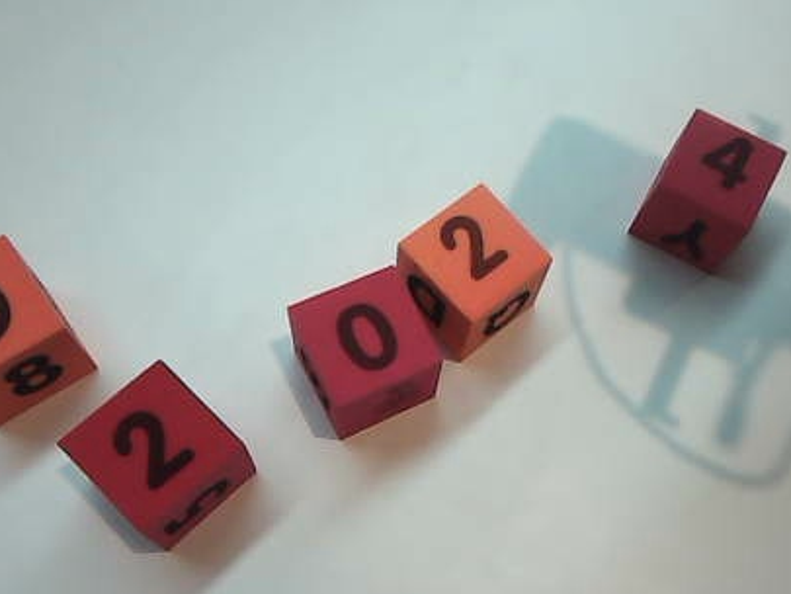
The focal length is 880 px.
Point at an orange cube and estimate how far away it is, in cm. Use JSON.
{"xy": [471, 264], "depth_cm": 39.5}
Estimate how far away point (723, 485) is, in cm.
42.6
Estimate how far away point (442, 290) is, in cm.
39.0
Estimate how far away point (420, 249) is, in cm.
39.5
